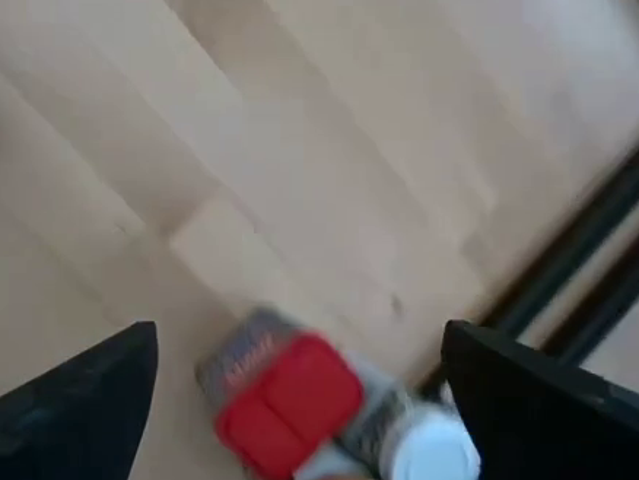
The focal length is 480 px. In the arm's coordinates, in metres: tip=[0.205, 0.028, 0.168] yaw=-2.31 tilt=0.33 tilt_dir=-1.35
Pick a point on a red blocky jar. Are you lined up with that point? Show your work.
Red blocky jar: at (288, 401)
Where the gripper would land: (222, 268)
Error right in the image ≈ 0.020 m
Error up in the image ≈ -0.053 m
Image right, in the arm's axes = (cos(yaw), sin(yaw)) = (cos(-2.31), sin(-2.31)) = (-0.674, -0.739)
Image up, in the arm's axes = (-sin(yaw), cos(yaw)) = (0.739, -0.674)
Move = error right * image right + error up * image up = 0.020 * (-0.674, -0.739) + (-0.053) * (0.739, -0.674) = (-0.053, 0.021) m
Target = tip + move = (0.205, 0.028) + (-0.053, 0.021) = (0.152, 0.049) m
Distance to move = sqrt((-0.053)^2 + 0.021^2) = 0.057 m
Lined up (within 0.02 m)? 0.057 >= 0.02, so no
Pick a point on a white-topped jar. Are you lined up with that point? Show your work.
White-topped jar: at (432, 460)
Where the gripper would land: (222, 268)
Error right in the image ≈ 0.085 m
Error up in the image ≈ -0.080 m
Image right, in the arm's axes = (cos(yaw), sin(yaw)) = (cos(-2.31), sin(-2.31)) = (-0.674, -0.739)
Image up, in the arm's axes = (-sin(yaw), cos(yaw)) = (0.739, -0.674)
Move = error right * image right + error up * image up = 0.085 * (-0.674, -0.739) + (-0.080) * (0.739, -0.674) = (-0.116, -0.009) m
Target = tip + move = (0.205, 0.028) + (-0.116, -0.009) = (0.089, 0.019) m
Distance to move = sqrt((-0.116)^2 + (-0.009)^2) = 0.116 m
Lined up (within 0.02 m)? 0.116 >= 0.02, so no
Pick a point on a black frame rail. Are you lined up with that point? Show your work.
Black frame rail: at (616, 277)
Where the gripper would land: (222, 268)
Error right in the image ≈ 0.291 m
Error up in the image ≈ -0.012 m
Image right, in the arm's axes = (cos(yaw), sin(yaw)) = (cos(-2.31), sin(-2.31)) = (-0.674, -0.739)
Image up, in the arm's axes = (-sin(yaw), cos(yaw)) = (0.739, -0.674)
Move = error right * image right + error up * image up = 0.291 * (-0.674, -0.739) + (-0.012) * (0.739, -0.674) = (-0.205, -0.207) m
Target = tip + move = (0.205, 0.028) + (-0.205, -0.207) = (0.000, -0.179) m
Distance to move = sqrt((-0.205)^2 + (-0.207)^2) = 0.291 m
Lined up (within 0.02 m)? 0.291 >= 0.02, so no
